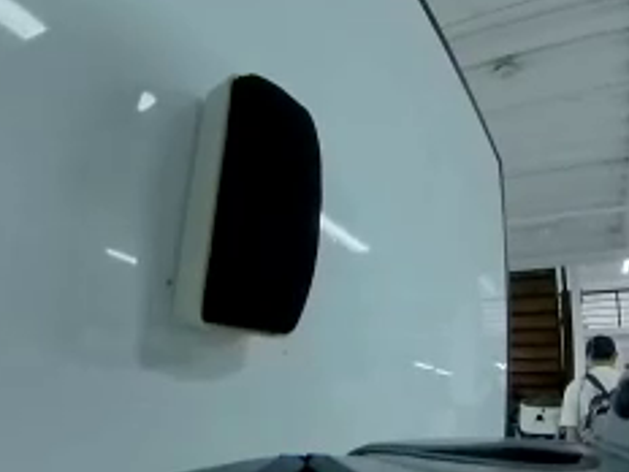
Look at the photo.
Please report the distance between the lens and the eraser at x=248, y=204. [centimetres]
I'd say 16.8 cm.

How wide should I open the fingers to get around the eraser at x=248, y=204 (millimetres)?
Around 61 mm, I'd say.

